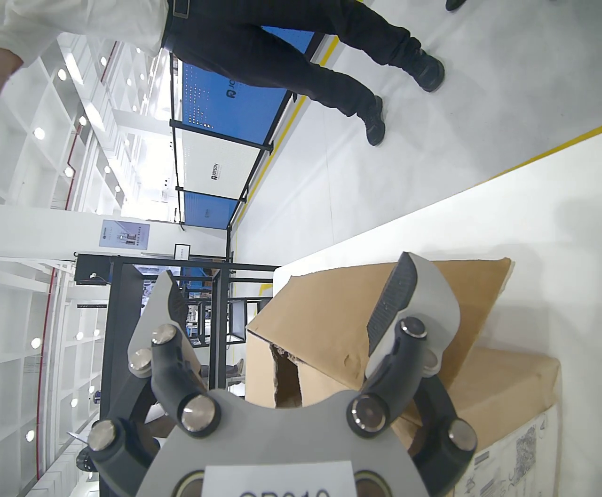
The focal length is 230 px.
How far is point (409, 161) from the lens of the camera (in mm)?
953

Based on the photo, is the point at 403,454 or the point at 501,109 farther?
the point at 501,109

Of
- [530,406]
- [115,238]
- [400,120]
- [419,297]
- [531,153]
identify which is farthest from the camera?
[115,238]

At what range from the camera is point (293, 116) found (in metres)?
2.19

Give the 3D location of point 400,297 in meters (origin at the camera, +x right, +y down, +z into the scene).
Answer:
(0.037, 0.019, 0.081)

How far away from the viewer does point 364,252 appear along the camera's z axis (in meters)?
0.34

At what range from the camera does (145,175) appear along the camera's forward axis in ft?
13.84

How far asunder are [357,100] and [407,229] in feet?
3.38

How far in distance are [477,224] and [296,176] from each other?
6.348 ft

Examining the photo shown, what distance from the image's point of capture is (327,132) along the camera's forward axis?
1.63 metres

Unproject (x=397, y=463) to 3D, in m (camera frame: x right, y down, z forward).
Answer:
(0.022, 0.048, 0.047)

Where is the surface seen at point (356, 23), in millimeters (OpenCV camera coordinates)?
(223, -830, 776)

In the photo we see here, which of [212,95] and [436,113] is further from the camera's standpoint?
[212,95]

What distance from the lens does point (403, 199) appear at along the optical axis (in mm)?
968

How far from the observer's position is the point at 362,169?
122.2 cm

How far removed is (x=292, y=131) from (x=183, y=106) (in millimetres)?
1103

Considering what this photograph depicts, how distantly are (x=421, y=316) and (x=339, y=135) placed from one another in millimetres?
1597

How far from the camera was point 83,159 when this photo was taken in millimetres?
3597

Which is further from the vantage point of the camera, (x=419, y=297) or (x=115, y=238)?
(x=115, y=238)

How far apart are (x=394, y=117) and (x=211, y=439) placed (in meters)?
1.31

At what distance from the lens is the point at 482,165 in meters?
0.69

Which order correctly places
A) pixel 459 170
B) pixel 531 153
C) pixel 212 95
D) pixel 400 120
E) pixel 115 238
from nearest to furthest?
pixel 531 153
pixel 459 170
pixel 400 120
pixel 212 95
pixel 115 238

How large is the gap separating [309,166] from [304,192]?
215mm
